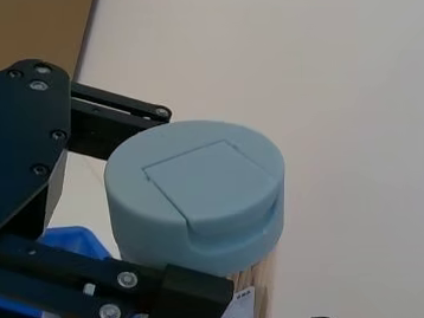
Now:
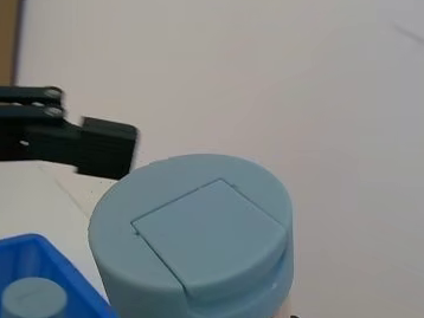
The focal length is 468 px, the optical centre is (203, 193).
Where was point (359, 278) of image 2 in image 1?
[392, 308]
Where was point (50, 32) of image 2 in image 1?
[117, 40]
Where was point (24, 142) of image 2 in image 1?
moved
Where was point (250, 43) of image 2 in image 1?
[311, 71]
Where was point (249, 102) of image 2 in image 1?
[303, 126]
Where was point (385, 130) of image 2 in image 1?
out of view
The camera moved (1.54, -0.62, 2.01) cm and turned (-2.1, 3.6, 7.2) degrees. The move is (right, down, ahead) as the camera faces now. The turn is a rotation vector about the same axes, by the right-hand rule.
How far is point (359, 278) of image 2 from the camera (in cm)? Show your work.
In image 1: (392, 308)
Lens distortion: small
Corrected for the turn = (392, 308) rotated by (2.1, -3.6, -7.2) degrees = (369, 266)
Shift in y = 266 - 278 = -12 px
Pixels from centre = 266 - 193 = 73 px
Depth = (focal length · move down - pixels from centre · move ahead) / shift = (468 · (-0.62) - 73 · 2.01) / (-12) = (-290.16 - 146.73) / (-12) = -436.89 / (-12) = 36.4 cm
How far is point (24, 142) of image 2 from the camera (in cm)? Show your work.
In image 1: it moved, so can't triangulate
Depth ≈ 14.5 cm
